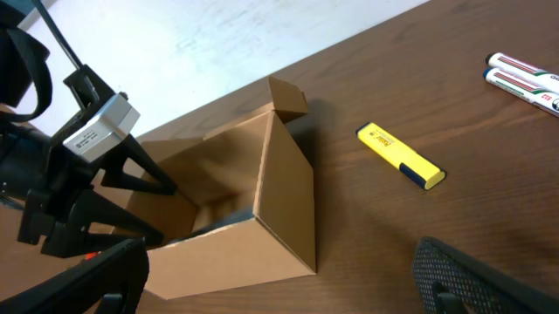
How far should you strafe to line up with the box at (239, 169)?
4.9 cm left
Do you know how far the fingertips are from the yellow marker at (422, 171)?
20.5 cm
